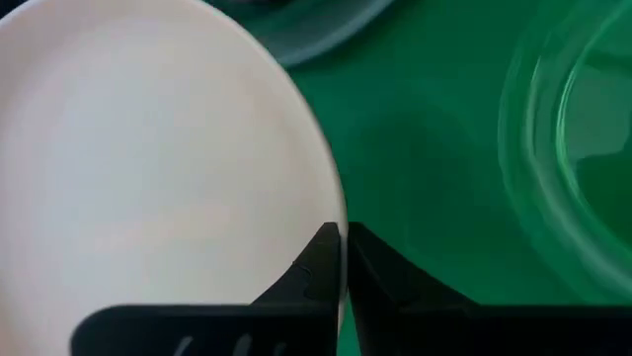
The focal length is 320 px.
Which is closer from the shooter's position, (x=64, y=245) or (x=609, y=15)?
(x=609, y=15)

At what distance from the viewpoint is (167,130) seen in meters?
0.126

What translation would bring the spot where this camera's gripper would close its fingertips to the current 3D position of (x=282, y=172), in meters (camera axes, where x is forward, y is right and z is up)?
(0.004, -0.023, 0.022)

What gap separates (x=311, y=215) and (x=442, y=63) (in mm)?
98

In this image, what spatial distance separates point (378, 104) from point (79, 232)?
156 millimetres

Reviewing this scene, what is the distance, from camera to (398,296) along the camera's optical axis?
6.0 cm

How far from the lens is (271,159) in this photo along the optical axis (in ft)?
0.376

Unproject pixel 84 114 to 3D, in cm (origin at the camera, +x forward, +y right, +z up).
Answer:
(13.4, -9.9, 2.9)

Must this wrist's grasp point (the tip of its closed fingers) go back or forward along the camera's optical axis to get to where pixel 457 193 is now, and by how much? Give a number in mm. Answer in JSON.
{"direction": "forward", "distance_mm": 35}

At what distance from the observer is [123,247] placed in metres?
0.138

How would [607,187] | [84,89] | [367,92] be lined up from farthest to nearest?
[367,92]
[84,89]
[607,187]

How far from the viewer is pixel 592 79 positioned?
0.374 feet

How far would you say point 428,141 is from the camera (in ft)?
0.506

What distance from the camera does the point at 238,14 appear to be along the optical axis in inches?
8.08

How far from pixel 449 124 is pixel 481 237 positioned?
5.3 centimetres

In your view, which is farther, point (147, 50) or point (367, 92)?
point (367, 92)

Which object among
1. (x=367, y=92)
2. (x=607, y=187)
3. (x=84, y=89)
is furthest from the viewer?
(x=367, y=92)

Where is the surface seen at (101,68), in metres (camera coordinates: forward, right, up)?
(0.128, -0.088, 0.046)

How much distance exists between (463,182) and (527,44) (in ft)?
0.200

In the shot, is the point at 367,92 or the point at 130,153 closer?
the point at 130,153

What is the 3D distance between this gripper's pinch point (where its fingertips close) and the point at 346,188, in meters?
0.078

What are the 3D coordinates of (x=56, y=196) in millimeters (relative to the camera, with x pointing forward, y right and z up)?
(140, -116, -6)

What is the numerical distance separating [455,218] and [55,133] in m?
0.180

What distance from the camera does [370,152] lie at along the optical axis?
0.175 m

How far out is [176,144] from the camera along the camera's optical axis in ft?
0.415

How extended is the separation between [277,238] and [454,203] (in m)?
0.083

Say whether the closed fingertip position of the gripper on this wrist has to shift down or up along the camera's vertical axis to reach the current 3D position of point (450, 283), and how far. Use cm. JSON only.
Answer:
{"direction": "down", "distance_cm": 2.7}
